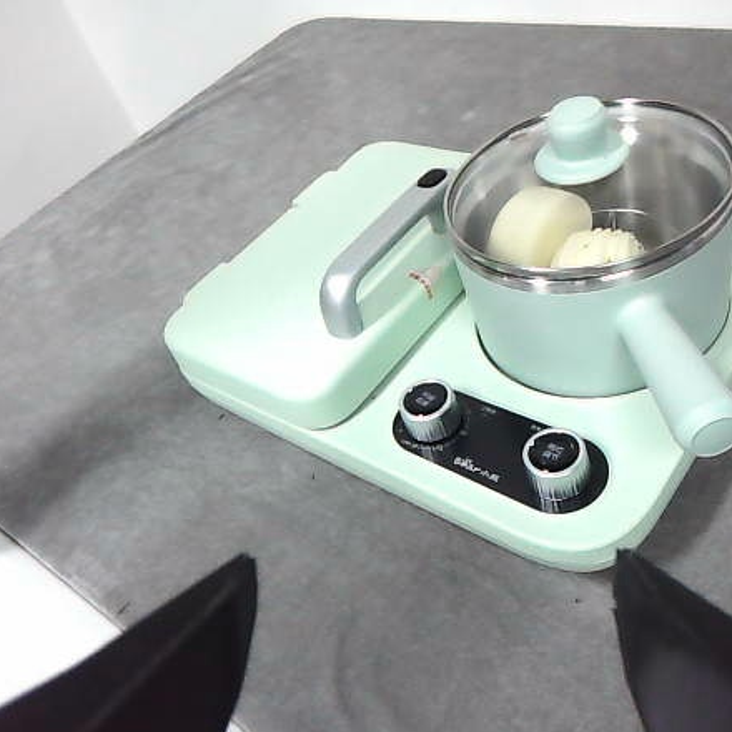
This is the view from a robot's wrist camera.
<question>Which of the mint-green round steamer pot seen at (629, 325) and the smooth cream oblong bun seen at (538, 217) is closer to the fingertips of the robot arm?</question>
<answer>The answer is the mint-green round steamer pot.</answer>
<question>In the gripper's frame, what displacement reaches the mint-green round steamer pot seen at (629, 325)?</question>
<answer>The gripper should go 97 mm right, 28 mm down and 253 mm forward.</answer>
